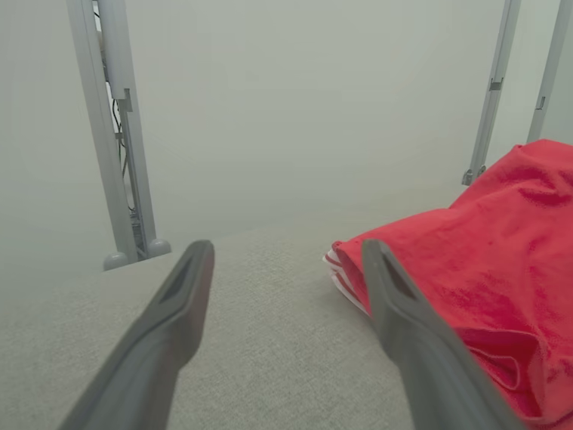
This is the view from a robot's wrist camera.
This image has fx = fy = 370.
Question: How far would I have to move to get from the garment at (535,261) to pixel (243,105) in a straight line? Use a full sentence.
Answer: The distance from the garment at (535,261) to pixel (243,105) is 0.560 meters.

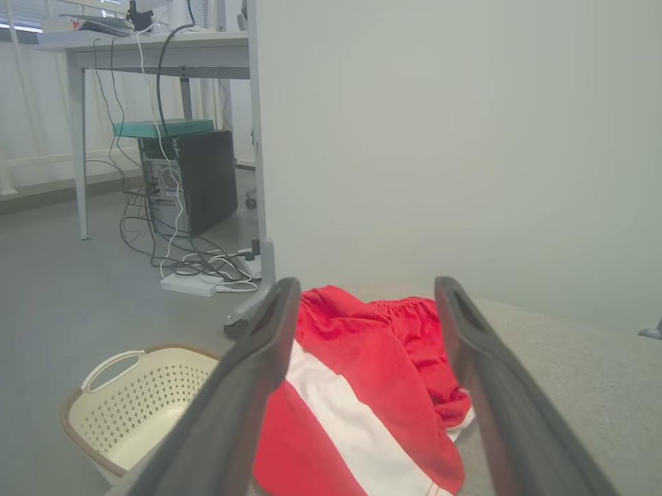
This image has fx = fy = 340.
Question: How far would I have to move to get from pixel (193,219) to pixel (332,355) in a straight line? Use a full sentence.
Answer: The distance from pixel (193,219) to pixel (332,355) is 1.534 meters.

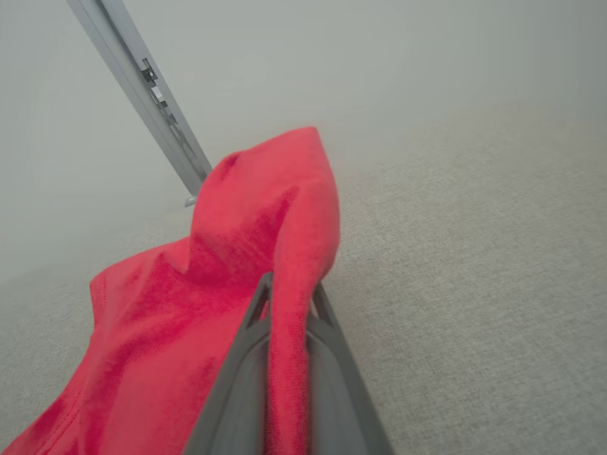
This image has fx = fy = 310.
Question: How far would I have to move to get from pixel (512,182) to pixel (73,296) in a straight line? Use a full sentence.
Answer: The distance from pixel (512,182) to pixel (73,296) is 0.404 meters.

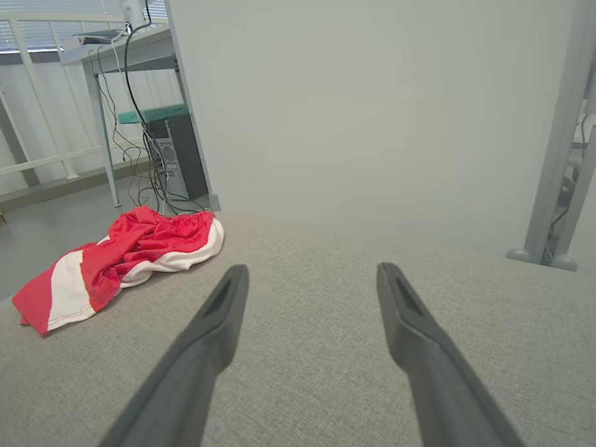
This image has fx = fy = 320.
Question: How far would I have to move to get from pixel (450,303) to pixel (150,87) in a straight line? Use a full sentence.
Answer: The distance from pixel (450,303) to pixel (150,87) is 2.363 meters.

